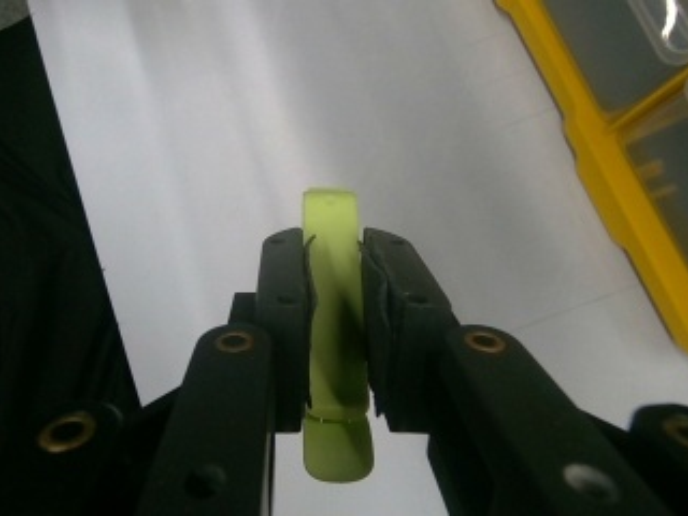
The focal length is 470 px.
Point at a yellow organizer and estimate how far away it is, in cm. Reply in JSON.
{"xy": [643, 267], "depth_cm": 26.0}
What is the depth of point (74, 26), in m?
0.329
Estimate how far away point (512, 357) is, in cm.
6.7
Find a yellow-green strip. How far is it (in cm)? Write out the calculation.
Location: (336, 323)
Edge pixels: (338, 190), (338, 482)
Size in pixels = 482 - 190 = 292 px
Real size ~ 5.6 cm
Depth = focal length * real size / size in pixels = 470 * 5.6 / 292 = 9.0 cm
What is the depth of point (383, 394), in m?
0.080
